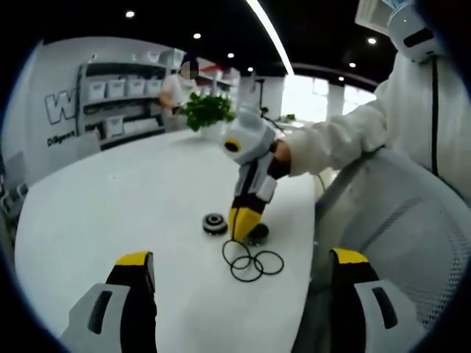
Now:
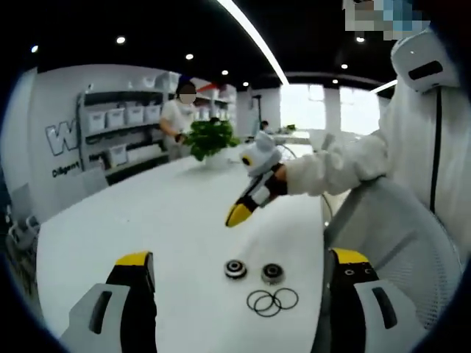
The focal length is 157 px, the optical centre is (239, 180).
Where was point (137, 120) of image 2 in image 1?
[137, 93]
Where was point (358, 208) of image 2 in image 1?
[352, 178]
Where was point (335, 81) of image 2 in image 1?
[341, 78]
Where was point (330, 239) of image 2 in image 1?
[320, 212]
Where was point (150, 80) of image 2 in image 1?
[154, 55]
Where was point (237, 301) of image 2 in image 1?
[215, 261]
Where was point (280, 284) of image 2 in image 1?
[263, 246]
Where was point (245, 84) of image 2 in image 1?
[250, 69]
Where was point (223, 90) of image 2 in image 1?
[227, 73]
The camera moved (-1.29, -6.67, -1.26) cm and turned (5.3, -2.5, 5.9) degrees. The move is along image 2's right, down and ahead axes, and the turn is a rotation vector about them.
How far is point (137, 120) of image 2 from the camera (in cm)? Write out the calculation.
In image 1: (137, 93)
Lens distortion: too large to triangulate
Estimated depth ≈ 177.1 cm
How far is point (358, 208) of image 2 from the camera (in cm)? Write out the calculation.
In image 1: (352, 178)
Lens distortion: too large to triangulate
Estimated depth ≈ 27.1 cm
